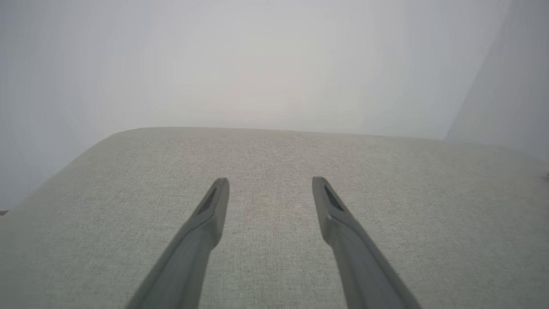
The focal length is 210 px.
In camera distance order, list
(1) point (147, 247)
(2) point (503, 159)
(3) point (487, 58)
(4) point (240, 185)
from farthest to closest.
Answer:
(3) point (487, 58), (2) point (503, 159), (4) point (240, 185), (1) point (147, 247)

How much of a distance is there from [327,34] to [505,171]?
503 millimetres

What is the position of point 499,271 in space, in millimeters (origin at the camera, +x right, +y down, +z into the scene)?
(252, 139, 216)

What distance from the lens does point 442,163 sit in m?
0.39

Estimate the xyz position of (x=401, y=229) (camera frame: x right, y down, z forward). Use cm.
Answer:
(15.7, 10.1, 25.3)

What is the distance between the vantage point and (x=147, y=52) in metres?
0.57

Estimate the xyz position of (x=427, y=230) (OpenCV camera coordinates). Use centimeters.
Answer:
(19.1, 10.4, 25.4)

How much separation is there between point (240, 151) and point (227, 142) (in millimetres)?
49

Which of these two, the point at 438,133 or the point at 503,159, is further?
the point at 438,133

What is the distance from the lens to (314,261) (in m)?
0.22

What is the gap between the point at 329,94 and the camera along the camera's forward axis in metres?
0.66

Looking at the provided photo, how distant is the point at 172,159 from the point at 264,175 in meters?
0.17

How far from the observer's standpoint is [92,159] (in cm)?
37.2

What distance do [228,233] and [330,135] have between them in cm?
32.2

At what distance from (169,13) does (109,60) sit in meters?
0.23

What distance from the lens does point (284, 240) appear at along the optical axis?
9.20 inches

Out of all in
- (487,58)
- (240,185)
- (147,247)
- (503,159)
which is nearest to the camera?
(147,247)

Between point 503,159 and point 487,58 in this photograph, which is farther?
point 487,58

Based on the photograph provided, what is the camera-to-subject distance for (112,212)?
261mm

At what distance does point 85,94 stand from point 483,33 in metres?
1.19

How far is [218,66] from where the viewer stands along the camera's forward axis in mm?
599

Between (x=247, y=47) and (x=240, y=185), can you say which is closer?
(x=240, y=185)

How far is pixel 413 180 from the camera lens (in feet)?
1.11
